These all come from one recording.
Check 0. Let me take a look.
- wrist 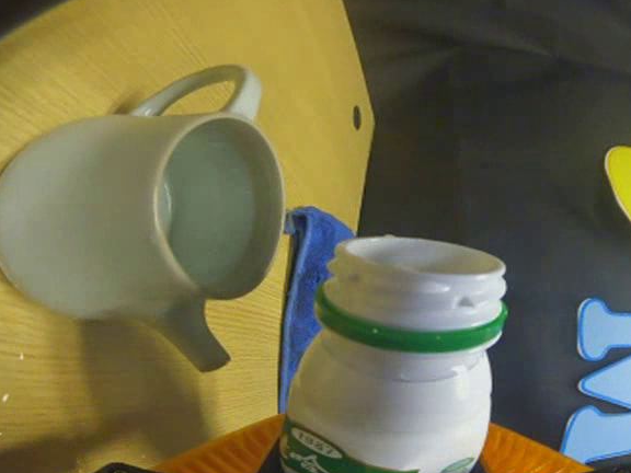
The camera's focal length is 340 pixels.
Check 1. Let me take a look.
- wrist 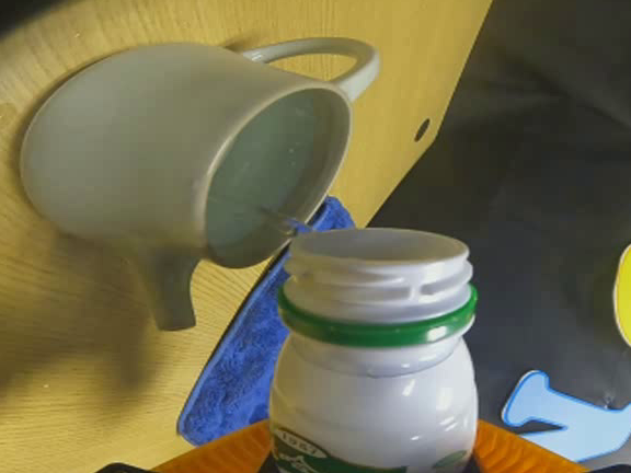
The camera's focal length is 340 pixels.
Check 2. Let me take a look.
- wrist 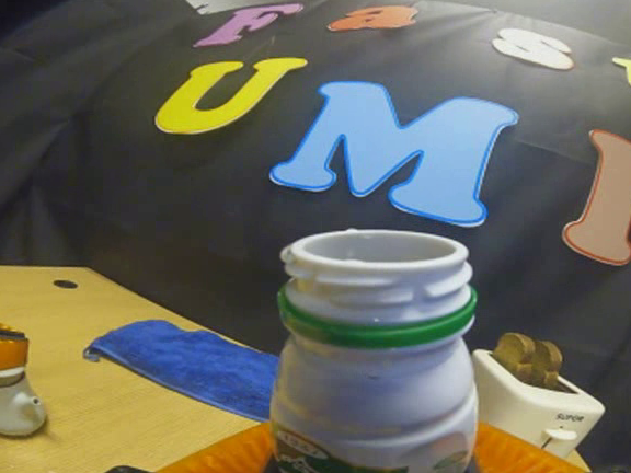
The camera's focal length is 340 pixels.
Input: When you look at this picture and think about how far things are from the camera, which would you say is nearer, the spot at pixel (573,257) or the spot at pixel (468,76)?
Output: spot at pixel (573,257)
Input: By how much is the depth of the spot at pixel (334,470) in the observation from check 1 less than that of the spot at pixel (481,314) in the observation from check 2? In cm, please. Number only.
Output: 36.8
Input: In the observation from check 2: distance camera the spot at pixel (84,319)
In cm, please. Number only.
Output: 42.7
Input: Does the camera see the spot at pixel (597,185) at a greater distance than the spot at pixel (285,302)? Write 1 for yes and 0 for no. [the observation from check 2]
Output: 1
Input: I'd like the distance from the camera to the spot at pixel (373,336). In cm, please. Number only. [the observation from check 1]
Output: 6.6
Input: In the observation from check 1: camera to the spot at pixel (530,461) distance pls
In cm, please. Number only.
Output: 6.5
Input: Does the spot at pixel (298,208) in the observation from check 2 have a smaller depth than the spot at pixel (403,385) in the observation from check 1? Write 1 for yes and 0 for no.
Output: 0
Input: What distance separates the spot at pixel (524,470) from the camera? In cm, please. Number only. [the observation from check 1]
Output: 6.1
